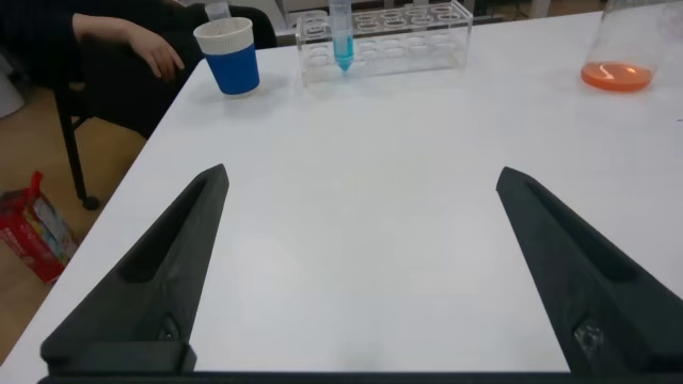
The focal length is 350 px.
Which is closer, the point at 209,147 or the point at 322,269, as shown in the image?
the point at 322,269

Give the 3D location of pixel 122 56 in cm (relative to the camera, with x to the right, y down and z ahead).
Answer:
(-59.4, -37.5, 95.0)

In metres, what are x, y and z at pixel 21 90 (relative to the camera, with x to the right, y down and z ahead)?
(-2.246, -0.722, 2.443)

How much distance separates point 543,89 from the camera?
43.5cm

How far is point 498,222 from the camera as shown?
287 mm

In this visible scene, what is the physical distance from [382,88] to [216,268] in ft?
1.073

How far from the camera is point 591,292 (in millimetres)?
89

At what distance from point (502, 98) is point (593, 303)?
1.299 feet

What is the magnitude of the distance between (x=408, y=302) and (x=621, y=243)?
0.174 metres

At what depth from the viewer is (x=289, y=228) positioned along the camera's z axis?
0.305m

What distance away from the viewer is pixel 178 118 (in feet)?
1.537

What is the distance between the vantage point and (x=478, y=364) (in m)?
0.210

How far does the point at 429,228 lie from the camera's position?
0.951 ft

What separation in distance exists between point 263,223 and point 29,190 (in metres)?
1.160

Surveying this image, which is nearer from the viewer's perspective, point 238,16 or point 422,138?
point 422,138

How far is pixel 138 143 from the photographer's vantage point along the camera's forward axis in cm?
181.7

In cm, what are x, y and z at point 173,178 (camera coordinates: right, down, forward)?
(-17.6, -1.3, 37.3)

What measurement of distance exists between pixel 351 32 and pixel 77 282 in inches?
16.48

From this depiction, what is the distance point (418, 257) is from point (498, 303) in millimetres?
63

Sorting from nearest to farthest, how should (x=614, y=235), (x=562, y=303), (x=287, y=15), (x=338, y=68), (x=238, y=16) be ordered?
1. (x=562, y=303)
2. (x=614, y=235)
3. (x=338, y=68)
4. (x=238, y=16)
5. (x=287, y=15)

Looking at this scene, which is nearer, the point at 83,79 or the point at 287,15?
the point at 83,79

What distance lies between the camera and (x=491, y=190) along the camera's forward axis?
31.5 cm

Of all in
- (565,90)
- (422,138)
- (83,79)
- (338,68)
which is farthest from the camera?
(83,79)
